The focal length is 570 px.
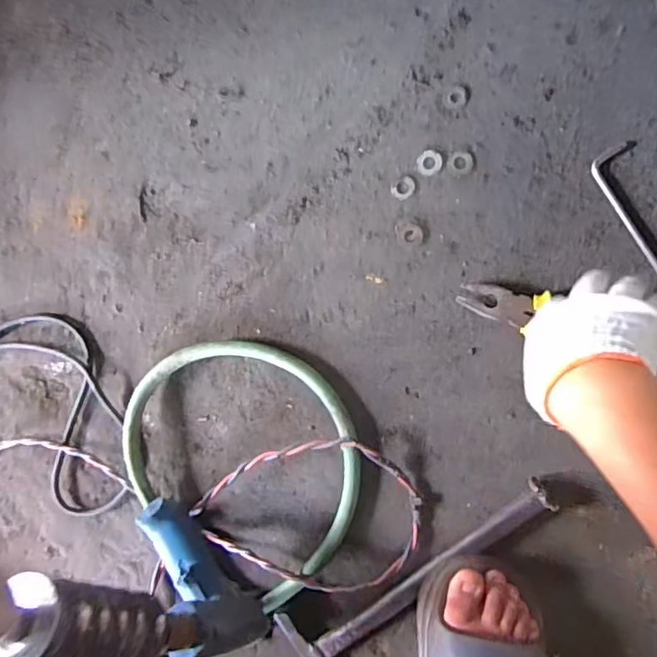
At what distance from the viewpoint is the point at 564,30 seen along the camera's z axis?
1.692ft

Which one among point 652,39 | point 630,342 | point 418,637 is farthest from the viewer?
point 418,637

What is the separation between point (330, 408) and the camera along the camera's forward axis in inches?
22.57

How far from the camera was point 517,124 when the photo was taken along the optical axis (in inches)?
20.83

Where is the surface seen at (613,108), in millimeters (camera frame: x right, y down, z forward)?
(260, -201, 514)

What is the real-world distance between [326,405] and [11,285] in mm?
371

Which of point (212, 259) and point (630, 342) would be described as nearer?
point (630, 342)

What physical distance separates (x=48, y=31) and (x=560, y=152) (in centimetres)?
53.1

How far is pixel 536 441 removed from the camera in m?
0.540

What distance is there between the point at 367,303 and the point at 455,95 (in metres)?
0.215

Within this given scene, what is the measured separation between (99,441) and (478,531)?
16.24 inches

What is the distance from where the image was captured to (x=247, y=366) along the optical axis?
594 millimetres

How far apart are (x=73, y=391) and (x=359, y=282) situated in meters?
0.335

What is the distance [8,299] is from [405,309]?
43.4 cm

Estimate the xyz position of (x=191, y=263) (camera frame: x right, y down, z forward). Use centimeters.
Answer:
(-14.2, -6.7, 59.9)

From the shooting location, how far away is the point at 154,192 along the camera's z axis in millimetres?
597

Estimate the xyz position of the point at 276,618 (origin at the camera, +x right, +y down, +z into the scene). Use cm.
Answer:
(-5.4, 30.2, 58.2)

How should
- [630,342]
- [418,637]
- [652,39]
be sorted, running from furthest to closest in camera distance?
[418,637] > [652,39] > [630,342]

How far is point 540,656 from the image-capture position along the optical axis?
500 mm

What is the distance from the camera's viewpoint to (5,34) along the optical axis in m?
0.622

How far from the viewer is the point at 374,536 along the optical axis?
571 mm

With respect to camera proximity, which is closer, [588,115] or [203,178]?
[588,115]
